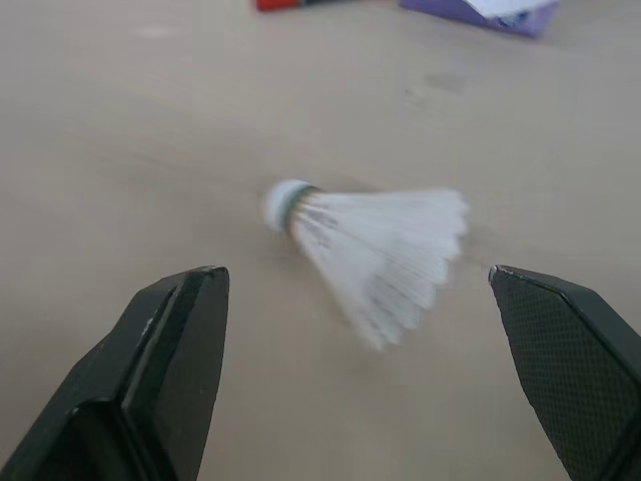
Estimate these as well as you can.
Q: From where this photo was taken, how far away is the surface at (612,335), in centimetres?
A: 6.4 centimetres
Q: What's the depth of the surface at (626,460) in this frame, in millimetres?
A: 61 millimetres
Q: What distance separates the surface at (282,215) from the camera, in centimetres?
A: 17.7 centimetres
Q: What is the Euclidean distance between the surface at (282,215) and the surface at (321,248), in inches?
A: 1.0 inches
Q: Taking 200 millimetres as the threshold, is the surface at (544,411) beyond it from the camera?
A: no
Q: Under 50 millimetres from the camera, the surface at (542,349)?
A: no
